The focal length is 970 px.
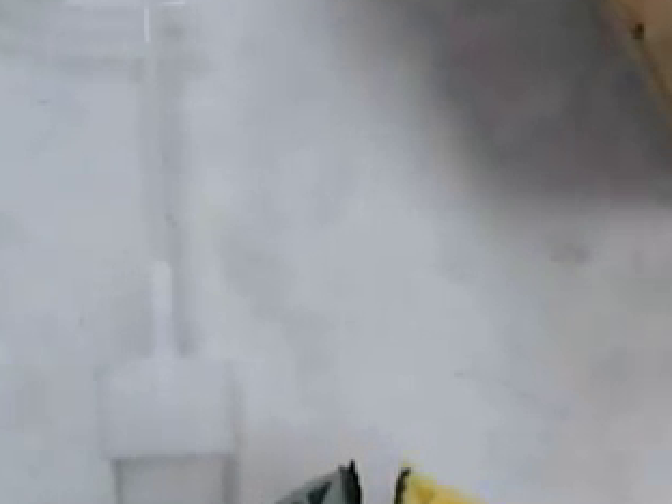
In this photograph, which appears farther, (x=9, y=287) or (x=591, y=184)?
(x=9, y=287)

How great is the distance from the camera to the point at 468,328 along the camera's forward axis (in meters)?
0.167

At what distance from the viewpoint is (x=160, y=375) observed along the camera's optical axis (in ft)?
0.658

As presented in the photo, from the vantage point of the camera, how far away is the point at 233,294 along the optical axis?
19.7cm

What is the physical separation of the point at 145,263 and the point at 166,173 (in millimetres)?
20

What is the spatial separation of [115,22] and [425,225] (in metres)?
0.098

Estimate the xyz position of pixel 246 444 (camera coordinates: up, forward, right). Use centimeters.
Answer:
(-3.7, 18.6, -1.7)

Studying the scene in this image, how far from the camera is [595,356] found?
6.07 inches

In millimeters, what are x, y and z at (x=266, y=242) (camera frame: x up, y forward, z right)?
(2, 196, -14)

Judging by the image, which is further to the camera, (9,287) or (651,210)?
(9,287)

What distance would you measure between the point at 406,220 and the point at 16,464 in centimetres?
10.5

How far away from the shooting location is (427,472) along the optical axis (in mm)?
164

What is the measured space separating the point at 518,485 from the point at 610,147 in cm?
5.8

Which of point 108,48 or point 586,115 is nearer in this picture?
point 586,115

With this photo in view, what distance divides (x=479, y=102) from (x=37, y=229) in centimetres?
11.0

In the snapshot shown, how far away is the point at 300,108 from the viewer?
198 mm

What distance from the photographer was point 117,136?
0.735 feet

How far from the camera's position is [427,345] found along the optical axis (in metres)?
0.171

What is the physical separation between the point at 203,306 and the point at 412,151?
0.054 metres

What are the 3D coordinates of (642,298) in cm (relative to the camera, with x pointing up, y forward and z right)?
(-0.7, 15.2, 4.9)

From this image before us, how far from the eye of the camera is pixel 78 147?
0.230 m
